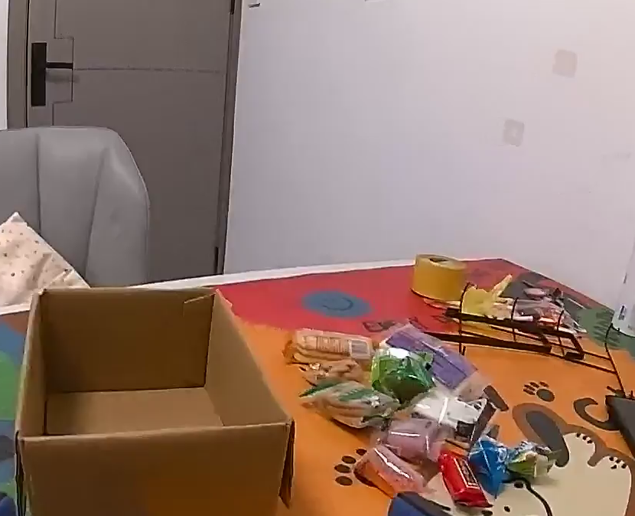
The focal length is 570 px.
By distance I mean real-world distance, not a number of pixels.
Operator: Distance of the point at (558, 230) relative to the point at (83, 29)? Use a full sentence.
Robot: A string stretched from the point at (83, 29) to the point at (558, 230) would measure 164.3 centimetres.
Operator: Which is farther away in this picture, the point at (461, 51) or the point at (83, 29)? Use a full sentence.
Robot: Of the point at (461, 51) and the point at (83, 29), the one with the larger depth is the point at (83, 29).
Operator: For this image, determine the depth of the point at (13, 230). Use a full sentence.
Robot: The point at (13, 230) is at a depth of 104.3 centimetres.
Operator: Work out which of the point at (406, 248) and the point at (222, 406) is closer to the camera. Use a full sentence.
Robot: In the depth comparison of the point at (406, 248) and the point at (222, 406), the closer one is the point at (222, 406).
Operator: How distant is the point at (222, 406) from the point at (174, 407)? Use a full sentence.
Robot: A straight line from the point at (174, 407) to the point at (222, 406) would be 4.8 centimetres long.
